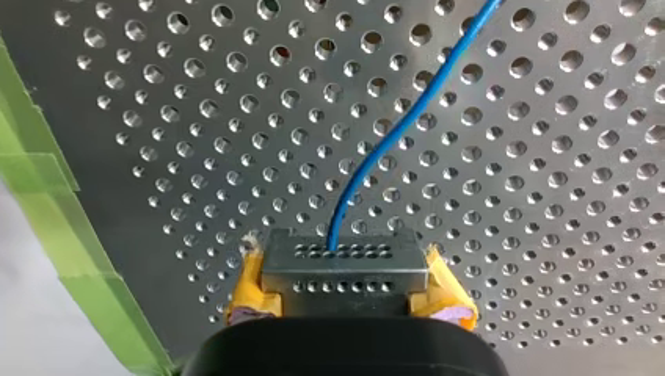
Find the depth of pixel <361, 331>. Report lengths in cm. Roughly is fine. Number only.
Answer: 8
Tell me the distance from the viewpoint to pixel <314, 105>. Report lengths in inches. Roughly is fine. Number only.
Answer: 9
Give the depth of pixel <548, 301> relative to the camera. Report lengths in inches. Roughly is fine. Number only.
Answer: 11
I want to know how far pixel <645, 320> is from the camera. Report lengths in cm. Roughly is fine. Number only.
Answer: 29
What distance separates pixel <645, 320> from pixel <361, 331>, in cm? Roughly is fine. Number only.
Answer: 28
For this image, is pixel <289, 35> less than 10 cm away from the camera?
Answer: No
